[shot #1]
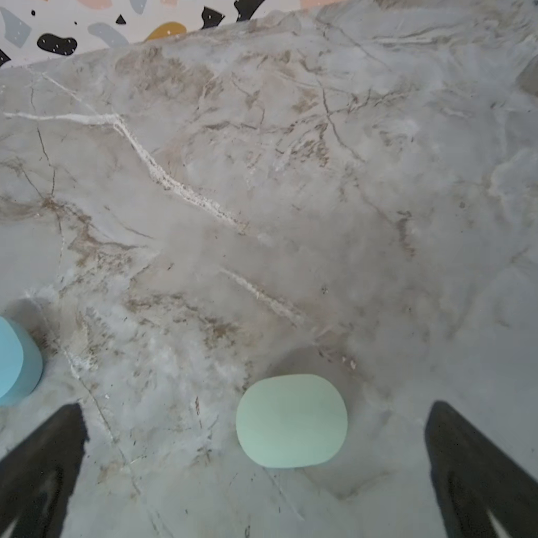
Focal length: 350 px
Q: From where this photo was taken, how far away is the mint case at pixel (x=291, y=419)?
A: 18.4 cm
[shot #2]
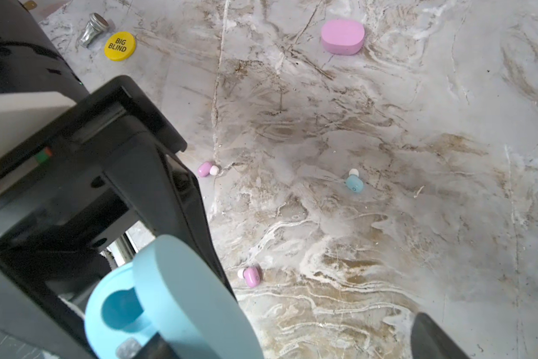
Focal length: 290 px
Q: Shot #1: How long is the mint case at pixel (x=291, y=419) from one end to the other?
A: 6.0 cm
